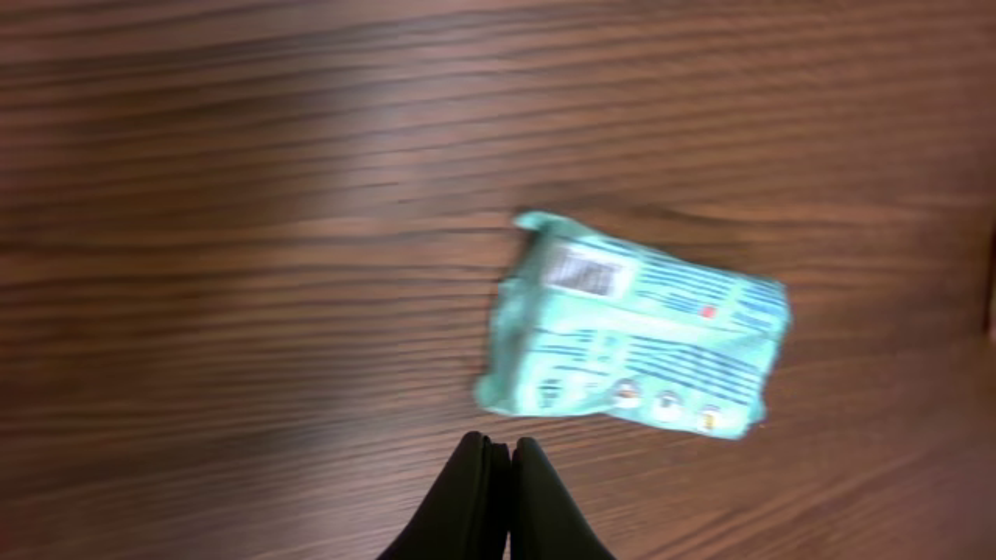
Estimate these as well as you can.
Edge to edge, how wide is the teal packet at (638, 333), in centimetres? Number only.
6.9
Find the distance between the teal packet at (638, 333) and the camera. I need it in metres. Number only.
0.194
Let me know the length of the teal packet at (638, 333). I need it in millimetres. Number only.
116
